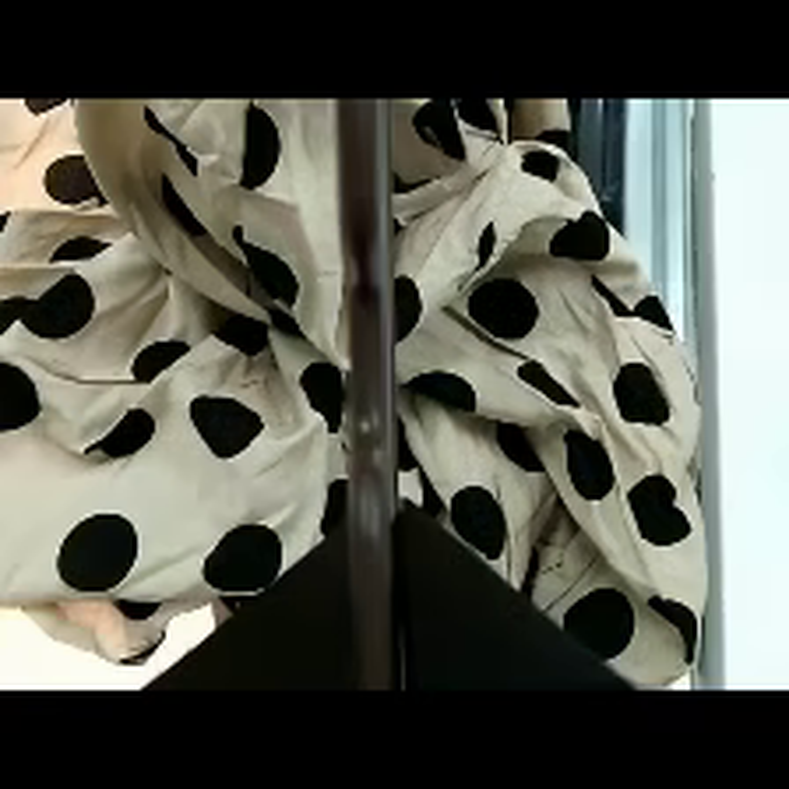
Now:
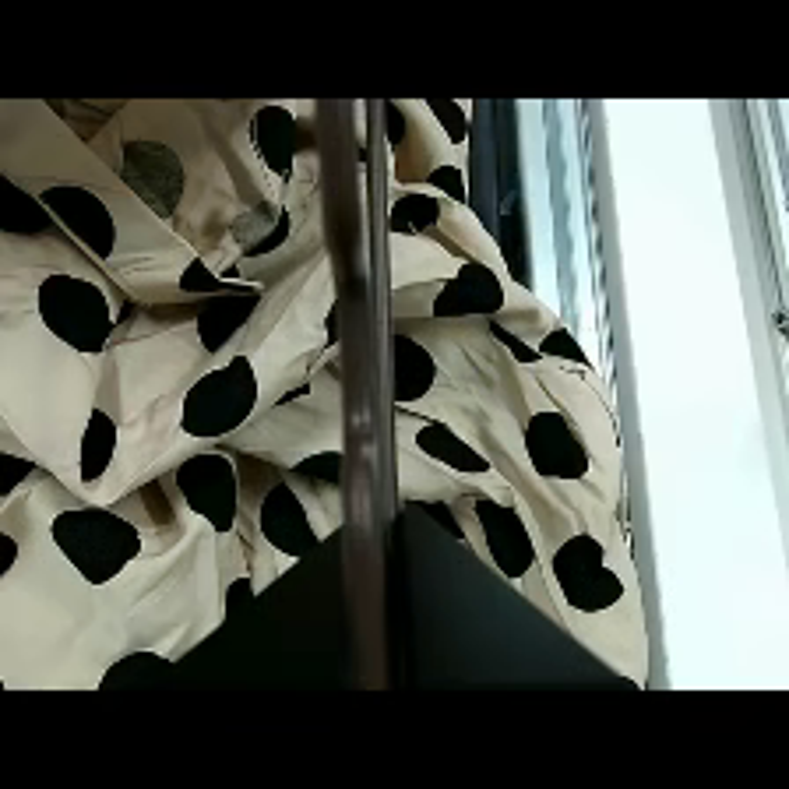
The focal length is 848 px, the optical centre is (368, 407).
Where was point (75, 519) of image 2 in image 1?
[208, 404]
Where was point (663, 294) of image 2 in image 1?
[753, 283]
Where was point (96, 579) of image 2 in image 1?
[223, 455]
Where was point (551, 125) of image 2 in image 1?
[657, 124]
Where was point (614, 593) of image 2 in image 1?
[682, 531]
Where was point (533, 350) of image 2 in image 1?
[628, 308]
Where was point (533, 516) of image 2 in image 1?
[615, 452]
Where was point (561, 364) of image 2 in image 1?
[652, 327]
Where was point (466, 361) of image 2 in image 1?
[567, 310]
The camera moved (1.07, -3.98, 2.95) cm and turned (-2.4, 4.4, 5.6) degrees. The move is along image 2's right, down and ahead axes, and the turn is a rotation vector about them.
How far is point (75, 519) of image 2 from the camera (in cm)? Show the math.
In image 1: (208, 404)
Lens distortion: small
Corrected for the turn = (208, 404) rotated by (2.4, -4.4, -5.6) degrees = (138, 387)
Disparity in y = 387 - 519 = -132 px
Pixels from centre = 387 - 407 = -20 px
Depth = (focal length · move down - pixels from centre · move ahead) / disparity = (848 · (-3.98) - (-20) · 2.95) / (-132) = (-3375.04 - (-59)) / (-132) = -3316.04 / (-132) = 25.1 cm
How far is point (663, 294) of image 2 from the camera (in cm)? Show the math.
In image 1: (753, 283)
Lens distortion: small
Corrected for the turn = (753, 283) rotated by (2.4, -4.4, -5.6) degrees = (665, 218)
Disparity in y = 218 - 294 = -76 px
Pixels from centre = 218 - 407 = -189 px
Depth = (focal length · move down - pixels from centre · move ahead) / disparity = (848 · (-3.98) - (-189) · 2.95) / (-76) = (-3375.04 - (-557.55)) / (-76) = -2817.49 / (-76) = 37.1 cm
